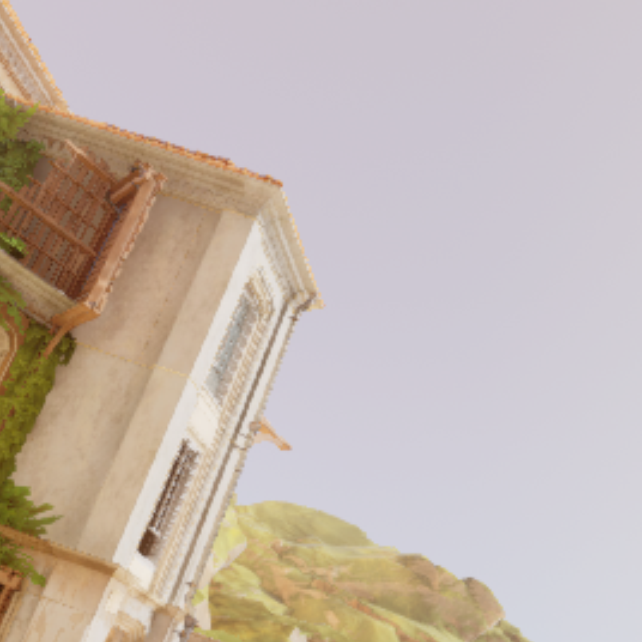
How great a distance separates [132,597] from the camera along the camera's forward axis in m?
13.6

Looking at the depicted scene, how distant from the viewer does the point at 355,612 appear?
2671 centimetres

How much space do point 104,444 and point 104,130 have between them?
669cm

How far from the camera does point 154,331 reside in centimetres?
1527

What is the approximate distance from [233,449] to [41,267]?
5.41 meters

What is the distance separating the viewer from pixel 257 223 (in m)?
16.8

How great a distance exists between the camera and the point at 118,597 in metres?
12.6

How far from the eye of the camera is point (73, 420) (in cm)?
1410

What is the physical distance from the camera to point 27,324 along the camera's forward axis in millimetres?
14659

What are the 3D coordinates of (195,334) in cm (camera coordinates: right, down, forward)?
(-248, 37, 1515)

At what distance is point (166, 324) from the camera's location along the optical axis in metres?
15.4

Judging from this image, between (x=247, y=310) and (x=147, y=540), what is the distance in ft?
18.7

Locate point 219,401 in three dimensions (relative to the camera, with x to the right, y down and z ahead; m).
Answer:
(-2.26, 1.86, 16.79)

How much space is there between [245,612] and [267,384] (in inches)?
353

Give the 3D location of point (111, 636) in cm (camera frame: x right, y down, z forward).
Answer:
(-420, 627, 1414)

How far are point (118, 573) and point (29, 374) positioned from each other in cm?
421

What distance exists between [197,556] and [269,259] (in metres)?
6.74

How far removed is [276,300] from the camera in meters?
18.4
